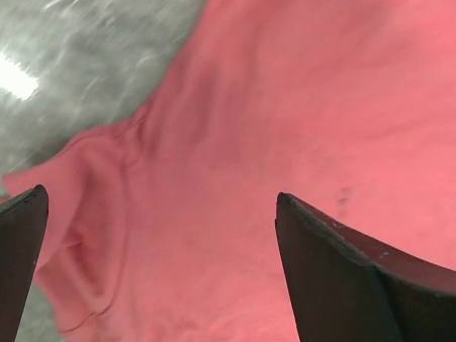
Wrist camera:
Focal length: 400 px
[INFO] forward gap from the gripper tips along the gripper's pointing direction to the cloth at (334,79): 5.9 in
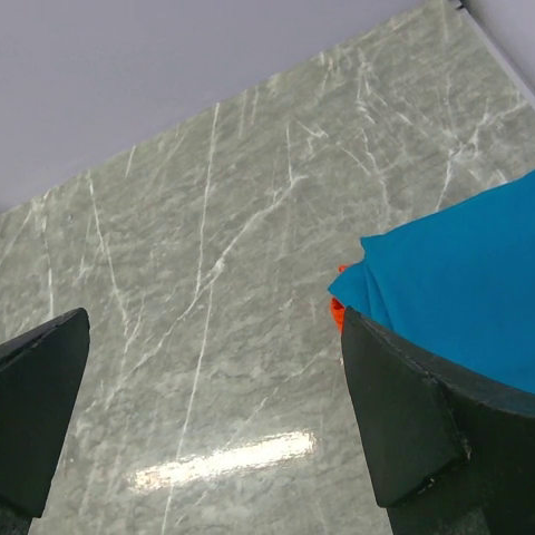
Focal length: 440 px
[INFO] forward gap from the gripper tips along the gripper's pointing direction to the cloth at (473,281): 4.8 in
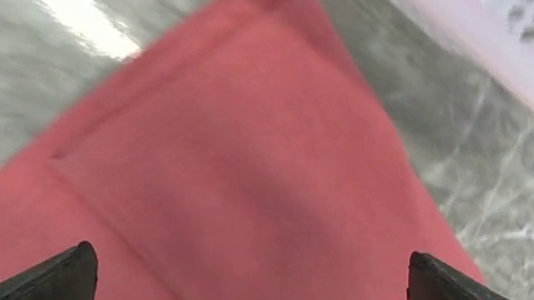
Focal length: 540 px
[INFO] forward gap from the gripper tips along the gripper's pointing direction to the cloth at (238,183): 3.3 in
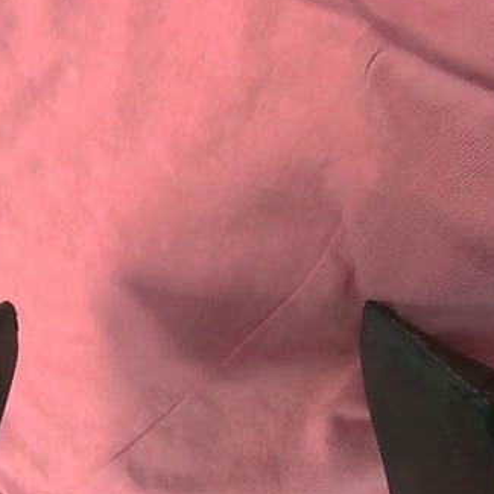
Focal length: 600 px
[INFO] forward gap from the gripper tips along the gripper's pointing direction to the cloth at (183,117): 1.8 in
